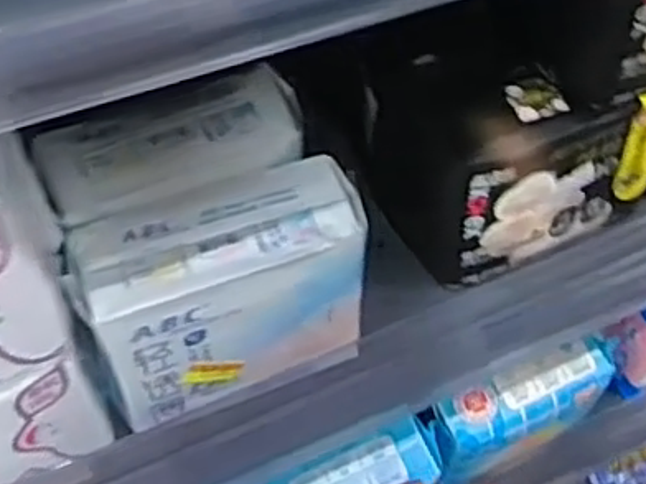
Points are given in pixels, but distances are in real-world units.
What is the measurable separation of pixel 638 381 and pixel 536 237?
0.851 ft

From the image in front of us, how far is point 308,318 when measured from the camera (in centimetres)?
35.7

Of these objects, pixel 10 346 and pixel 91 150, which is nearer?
pixel 10 346

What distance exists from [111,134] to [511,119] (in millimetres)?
151

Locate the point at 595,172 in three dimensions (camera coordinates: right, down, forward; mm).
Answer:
(115, -29, 382)

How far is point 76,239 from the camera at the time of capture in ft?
1.09

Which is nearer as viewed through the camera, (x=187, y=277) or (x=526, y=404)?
(x=187, y=277)

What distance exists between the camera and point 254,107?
14.33 inches

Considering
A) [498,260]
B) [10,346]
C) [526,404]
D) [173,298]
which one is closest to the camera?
[10,346]

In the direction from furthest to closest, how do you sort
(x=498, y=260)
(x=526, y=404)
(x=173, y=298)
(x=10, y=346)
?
(x=526, y=404), (x=498, y=260), (x=173, y=298), (x=10, y=346)

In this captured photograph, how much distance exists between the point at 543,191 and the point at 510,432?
0.694 feet

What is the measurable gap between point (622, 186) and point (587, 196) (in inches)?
0.77

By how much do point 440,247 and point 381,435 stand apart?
168mm

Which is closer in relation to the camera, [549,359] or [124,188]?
[124,188]

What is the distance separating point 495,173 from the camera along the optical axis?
0.35 meters

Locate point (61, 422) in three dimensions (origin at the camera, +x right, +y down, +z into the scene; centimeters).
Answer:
(-9.6, 6.6, 36.0)

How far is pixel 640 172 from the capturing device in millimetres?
399

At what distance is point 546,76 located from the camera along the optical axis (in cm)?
36.3

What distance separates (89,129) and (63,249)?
0.05 m

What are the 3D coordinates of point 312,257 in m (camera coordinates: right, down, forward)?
(-0.003, 0.005, 0.330)

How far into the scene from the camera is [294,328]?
0.36m

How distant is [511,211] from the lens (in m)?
0.38

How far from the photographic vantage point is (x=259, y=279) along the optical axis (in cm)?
32.9
